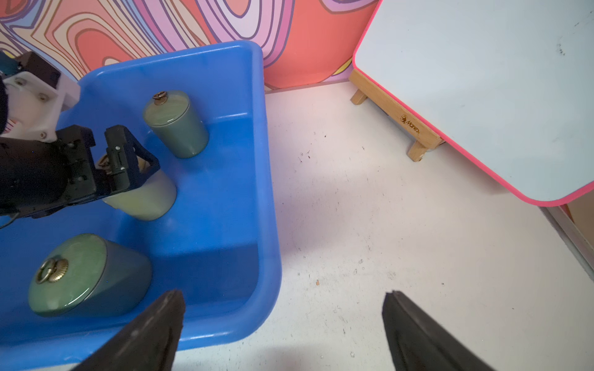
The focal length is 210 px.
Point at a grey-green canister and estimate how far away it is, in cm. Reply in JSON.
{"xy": [176, 125], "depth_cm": 34.7}
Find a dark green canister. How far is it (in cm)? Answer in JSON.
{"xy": [83, 276], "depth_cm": 21.7}
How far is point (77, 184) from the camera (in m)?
0.208
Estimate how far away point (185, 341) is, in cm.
15.1
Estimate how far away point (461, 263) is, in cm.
26.6
